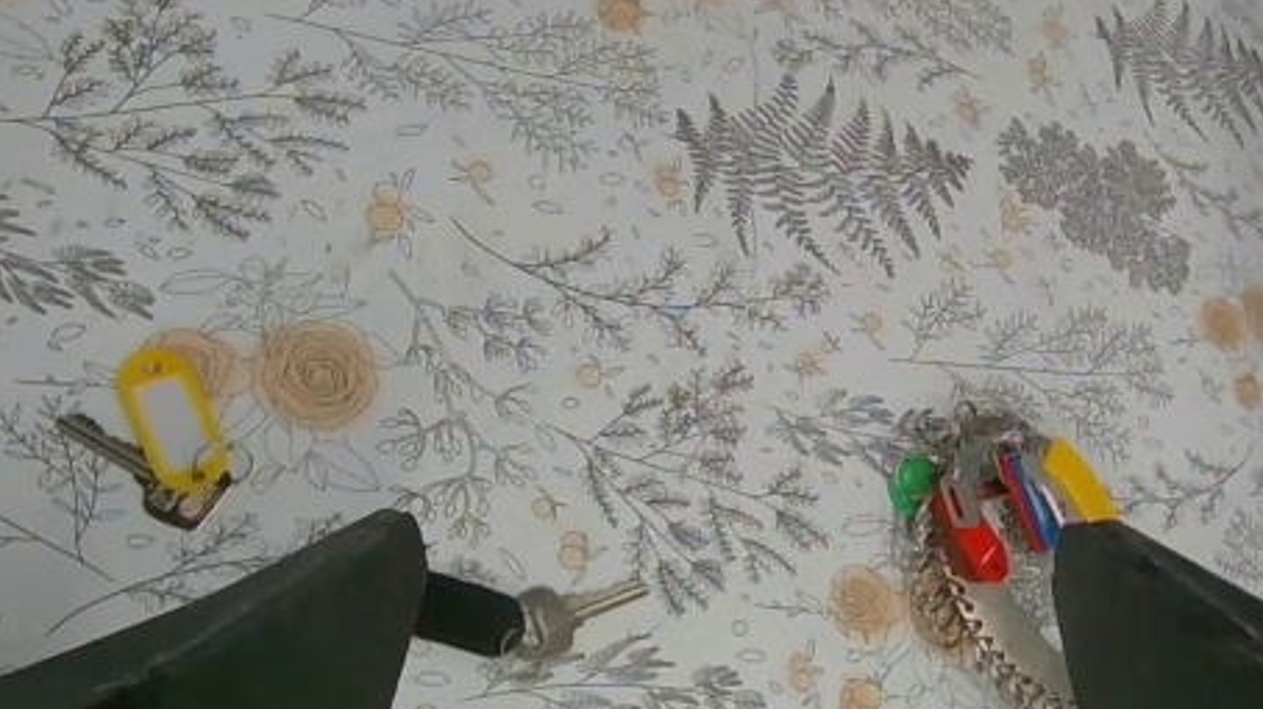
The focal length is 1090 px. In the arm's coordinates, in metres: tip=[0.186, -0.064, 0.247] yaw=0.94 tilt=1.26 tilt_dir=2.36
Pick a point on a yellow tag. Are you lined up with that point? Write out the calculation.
Yellow tag: at (171, 415)
Going straight down, the gripper lands at: (424, 691)
Offset right in the image ≈ -0.088 m
Offset up in the image ≈ 0.080 m
Image right, in the arm's axes = (cos(yaw), sin(yaw)) = (cos(0.94), sin(0.94)) = (0.590, 0.808)
Image up, in the arm's axes = (-sin(yaw), cos(yaw)) = (-0.808, 0.590)
Move = offset right × image right + offset up × image up = -0.088 × (0.590, 0.808) + 0.080 × (-0.808, 0.590) = (-0.117, -0.024) m
New position = tip + move = (0.186, -0.064) + (-0.117, -0.024) = (0.069, -0.088) m
Distance to move = √((-0.117)² + (-0.024)²) = 0.119 m
Lined up (within 0.02 m)? 0.119 ≥ 0.02, so no
